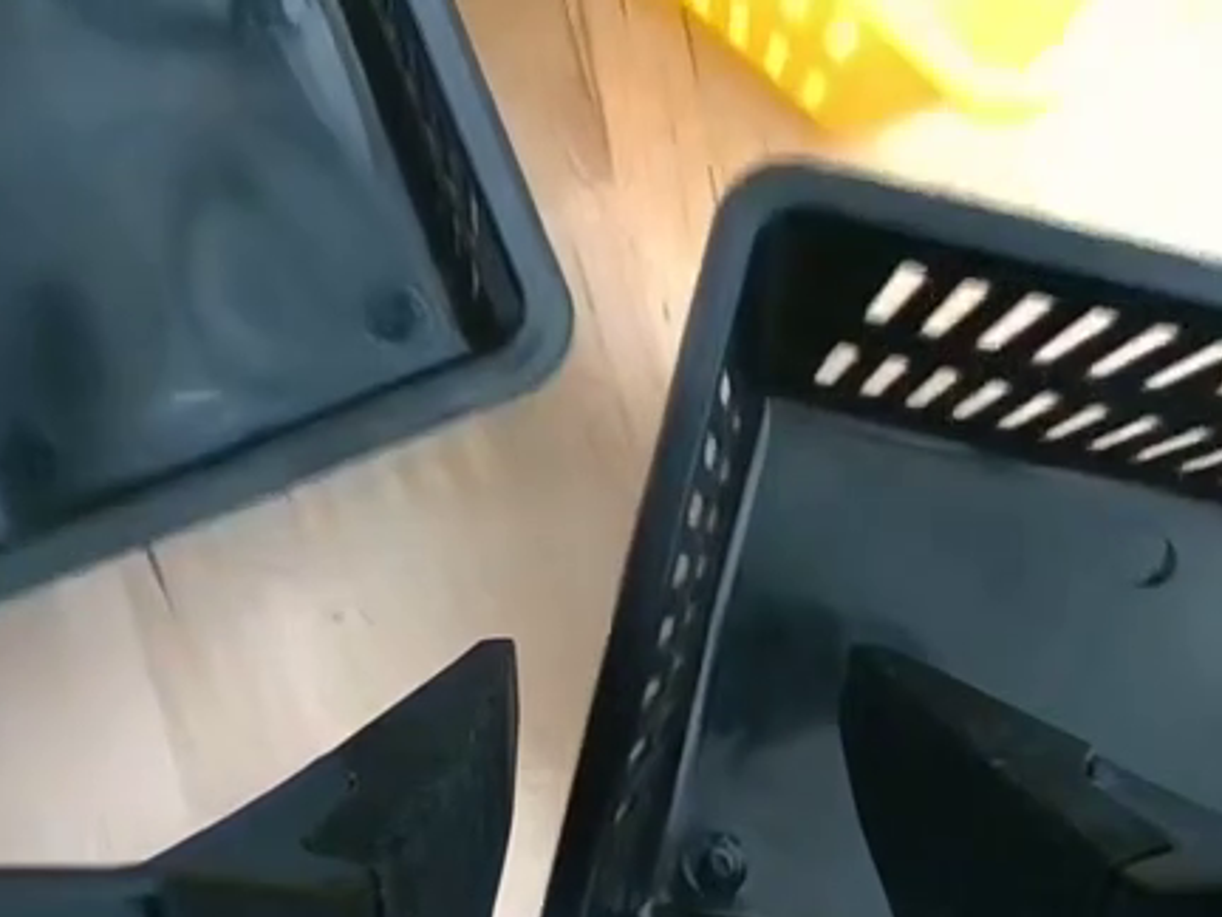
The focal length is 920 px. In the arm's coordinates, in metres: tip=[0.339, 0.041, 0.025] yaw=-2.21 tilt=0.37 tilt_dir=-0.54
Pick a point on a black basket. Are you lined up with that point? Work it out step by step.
Black basket: pixel (1110, 471)
Going straight down, the gripper lands at: (684, 643)
Offset right in the image: about 0.062 m
Offset up in the image: about 0.025 m
Image right, in the arm's axes = (cos(yaw), sin(yaw)) = (cos(-2.21), sin(-2.21)) = (-0.597, -0.803)
Image up, in the arm's axes = (-sin(yaw), cos(yaw)) = (0.803, -0.597)
Move = offset right * image right + offset up * image up = 0.062 * (-0.597, -0.803) + 0.025 * (0.803, -0.597) = (-0.017, -0.065) m
New position = tip + move = (0.339, 0.041) + (-0.017, -0.065) = (0.322, -0.024) m
Length of the move = sqrt((-0.017)^2 + (-0.065)^2) = 0.067 m
Lined up (within 0.02 m)? 0.067 >= 0.02, so no
